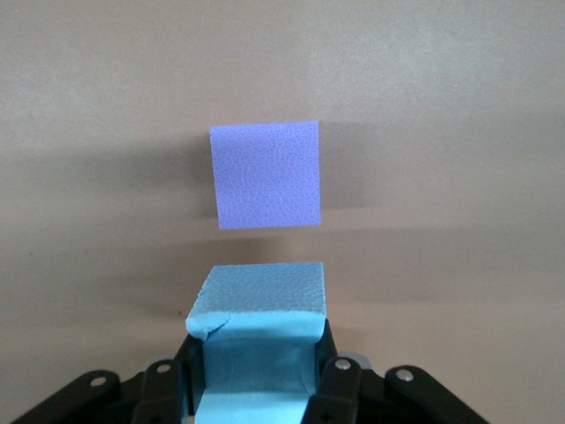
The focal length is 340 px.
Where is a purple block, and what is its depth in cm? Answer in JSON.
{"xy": [266, 162], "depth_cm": 18.4}
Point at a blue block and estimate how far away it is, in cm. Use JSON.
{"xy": [258, 315], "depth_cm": 13.7}
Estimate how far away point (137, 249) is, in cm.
26.4
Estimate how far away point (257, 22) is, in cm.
21.9
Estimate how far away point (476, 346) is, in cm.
28.3
